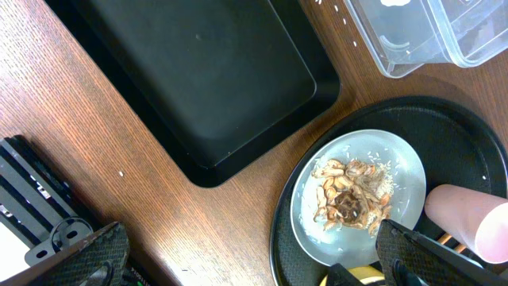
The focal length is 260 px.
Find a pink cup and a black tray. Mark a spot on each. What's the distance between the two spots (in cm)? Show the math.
Pink cup: at (468, 211), depth ≈ 30.3 cm
Black tray: at (447, 133), depth ≈ 35.2 cm
Offset in the image plane ≈ 9.5 cm
Depth offset = 35.2 - 30.3 = 4.9 cm
Distance = √(offset in the image plane² + depth offset²) = √(9.5² + 4.9²) = 10.7 cm
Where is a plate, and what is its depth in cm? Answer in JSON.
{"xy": [343, 245], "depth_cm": 35.3}
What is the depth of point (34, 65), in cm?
25.1
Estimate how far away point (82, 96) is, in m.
0.264
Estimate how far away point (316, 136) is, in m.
0.321
